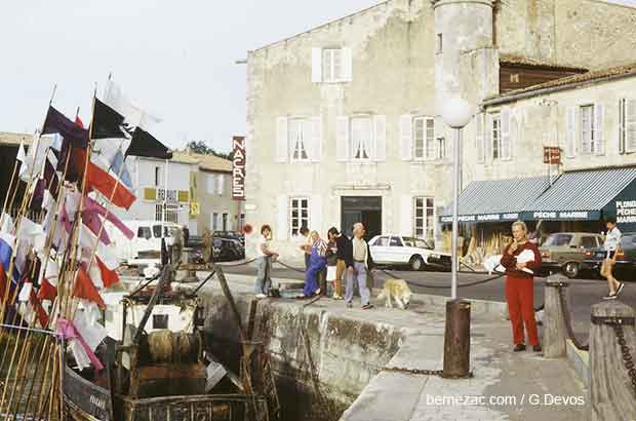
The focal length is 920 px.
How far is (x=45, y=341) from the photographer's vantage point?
1162 cm

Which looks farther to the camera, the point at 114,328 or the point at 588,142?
the point at 588,142

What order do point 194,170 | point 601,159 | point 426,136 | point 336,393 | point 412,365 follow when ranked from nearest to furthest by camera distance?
point 412,365
point 336,393
point 601,159
point 426,136
point 194,170

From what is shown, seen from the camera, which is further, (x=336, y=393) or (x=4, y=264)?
(x=336, y=393)

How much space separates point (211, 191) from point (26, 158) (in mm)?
56231

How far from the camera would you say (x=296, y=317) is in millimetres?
17219

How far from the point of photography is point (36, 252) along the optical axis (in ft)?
39.6

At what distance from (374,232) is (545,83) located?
984 cm

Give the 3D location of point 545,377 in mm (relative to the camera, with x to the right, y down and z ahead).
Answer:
(2461, 1806, 9922)

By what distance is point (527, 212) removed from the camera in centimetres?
3189

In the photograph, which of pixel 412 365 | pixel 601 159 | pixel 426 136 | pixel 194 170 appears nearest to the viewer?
pixel 412 365

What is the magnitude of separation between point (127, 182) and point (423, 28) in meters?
27.8

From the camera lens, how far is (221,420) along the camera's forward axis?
41.8 ft

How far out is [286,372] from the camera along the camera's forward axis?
17.2 metres

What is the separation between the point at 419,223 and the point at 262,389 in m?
25.5

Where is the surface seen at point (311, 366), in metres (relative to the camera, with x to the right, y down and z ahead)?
(-0.12, 2.77, 16.34)

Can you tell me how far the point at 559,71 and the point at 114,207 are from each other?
28.9 metres

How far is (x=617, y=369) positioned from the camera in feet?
19.5

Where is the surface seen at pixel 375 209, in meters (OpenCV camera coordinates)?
(2.50, -0.02, 39.56)

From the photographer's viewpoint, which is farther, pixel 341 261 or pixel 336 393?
pixel 341 261

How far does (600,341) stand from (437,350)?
6.04m

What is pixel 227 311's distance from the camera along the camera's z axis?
20922 millimetres

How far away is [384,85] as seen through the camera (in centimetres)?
3906
